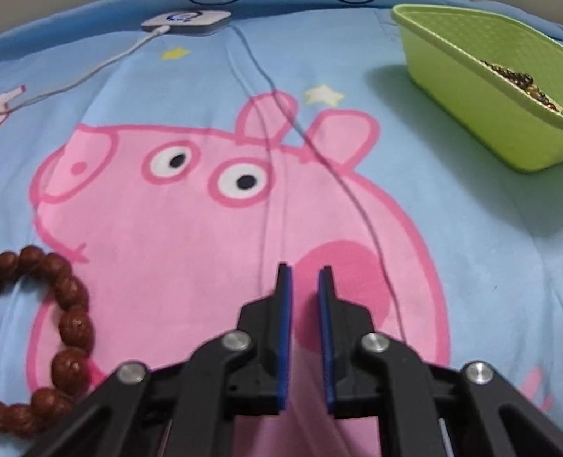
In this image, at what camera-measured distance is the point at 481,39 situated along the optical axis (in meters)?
0.24

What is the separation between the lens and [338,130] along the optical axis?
187 mm

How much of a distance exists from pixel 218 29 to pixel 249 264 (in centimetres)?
27.1

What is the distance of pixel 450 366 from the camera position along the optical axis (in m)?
0.11

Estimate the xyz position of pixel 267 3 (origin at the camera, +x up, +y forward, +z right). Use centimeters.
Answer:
(24.8, 31.4, -1.9)

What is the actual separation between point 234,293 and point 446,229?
98 mm

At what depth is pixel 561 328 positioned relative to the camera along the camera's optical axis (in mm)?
106

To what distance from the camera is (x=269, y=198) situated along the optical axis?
0.519ft

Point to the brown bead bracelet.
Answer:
(18, 338)

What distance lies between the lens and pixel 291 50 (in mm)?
256

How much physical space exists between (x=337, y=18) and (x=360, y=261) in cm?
28.5

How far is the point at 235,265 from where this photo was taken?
137 mm

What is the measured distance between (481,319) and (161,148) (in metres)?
0.18

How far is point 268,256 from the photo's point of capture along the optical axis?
13.9cm

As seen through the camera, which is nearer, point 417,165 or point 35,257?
point 35,257

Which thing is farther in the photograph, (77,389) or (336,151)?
(336,151)

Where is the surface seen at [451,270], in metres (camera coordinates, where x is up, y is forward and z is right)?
(-0.019, 0.130, 0.072)

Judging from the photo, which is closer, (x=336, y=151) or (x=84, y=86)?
(x=336, y=151)
